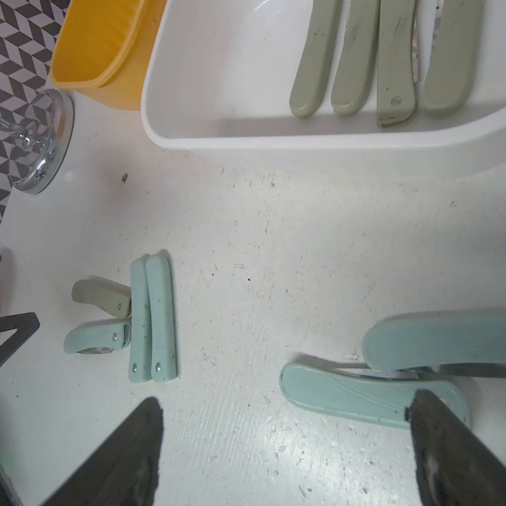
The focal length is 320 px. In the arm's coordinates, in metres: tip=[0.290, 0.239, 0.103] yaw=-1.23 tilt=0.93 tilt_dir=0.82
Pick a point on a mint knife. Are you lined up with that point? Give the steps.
Mint knife: pixel (355, 394)
Going straight down, the gripper lands at: (361, 385)
Error right in the image ≈ -0.003 m
Error up in the image ≈ -0.004 m
Image right, in the arm's axes = (cos(yaw), sin(yaw)) = (cos(-1.23), sin(-1.23)) = (0.334, -0.942)
Image up, in the arm's axes = (-sin(yaw), cos(yaw)) = (0.942, 0.334)
Move = error right × image right + error up × image up = -0.003 × (0.334, -0.942) + (-0.004) × (0.942, 0.334) = (-0.005, 0.001) m
New position = tip + move = (0.290, 0.239) + (-0.005, 0.001) = (0.285, 0.240) m
Length of the move = √((-0.005)² + 0.001²) = 0.005 m
Lined up (within 0.02 m)? 0.005 < 0.02, so yes
